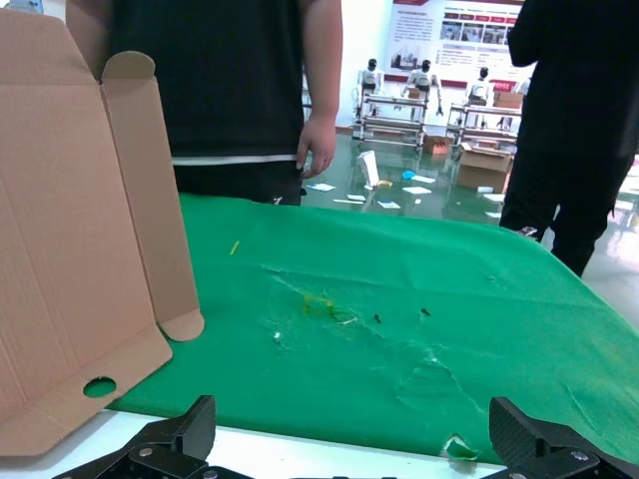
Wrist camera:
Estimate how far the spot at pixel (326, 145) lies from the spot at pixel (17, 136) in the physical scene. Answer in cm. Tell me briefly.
Just about 58.3 cm.
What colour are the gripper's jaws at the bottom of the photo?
The gripper's jaws are black.
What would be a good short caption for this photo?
Open cardboard box on a covered worktable
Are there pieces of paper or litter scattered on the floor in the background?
Yes, several white scraps are scattered on the floor.
